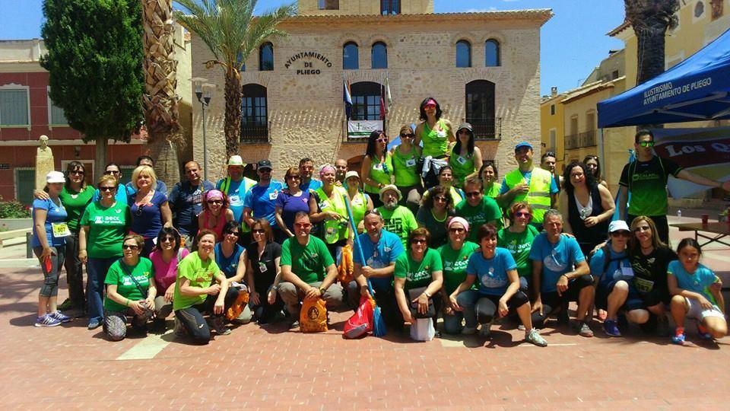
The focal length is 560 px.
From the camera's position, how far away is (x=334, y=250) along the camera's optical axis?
22.0ft

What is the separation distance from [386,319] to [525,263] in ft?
5.13

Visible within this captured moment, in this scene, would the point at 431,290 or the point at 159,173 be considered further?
the point at 159,173

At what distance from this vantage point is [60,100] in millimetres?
22453

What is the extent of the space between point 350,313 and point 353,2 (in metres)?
25.0

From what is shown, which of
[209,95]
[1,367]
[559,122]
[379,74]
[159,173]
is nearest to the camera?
[1,367]

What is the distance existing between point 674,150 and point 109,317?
7339 millimetres

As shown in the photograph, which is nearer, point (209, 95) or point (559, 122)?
point (209, 95)

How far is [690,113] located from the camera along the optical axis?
7.85m

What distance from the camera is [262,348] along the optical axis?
17.4ft

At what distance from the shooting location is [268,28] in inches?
855

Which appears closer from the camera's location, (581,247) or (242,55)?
(581,247)

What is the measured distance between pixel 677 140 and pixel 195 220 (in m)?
6.51

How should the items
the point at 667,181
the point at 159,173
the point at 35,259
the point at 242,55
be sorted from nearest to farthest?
the point at 667,181 → the point at 159,173 → the point at 35,259 → the point at 242,55

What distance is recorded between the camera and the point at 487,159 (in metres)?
27.3

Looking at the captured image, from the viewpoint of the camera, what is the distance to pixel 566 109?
125 ft

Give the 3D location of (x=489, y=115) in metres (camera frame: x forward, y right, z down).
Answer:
(26.94, 5.93, -4.30)

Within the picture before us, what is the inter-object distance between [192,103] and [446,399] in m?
27.5

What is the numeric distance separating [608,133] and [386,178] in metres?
28.8

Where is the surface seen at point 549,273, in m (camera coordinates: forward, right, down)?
(5.74, 1.87, 0.69)

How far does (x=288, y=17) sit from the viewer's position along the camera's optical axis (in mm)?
24531

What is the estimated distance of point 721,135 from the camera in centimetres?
765

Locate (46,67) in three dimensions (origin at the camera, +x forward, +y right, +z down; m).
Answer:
(22.45, -12.65, -5.49)
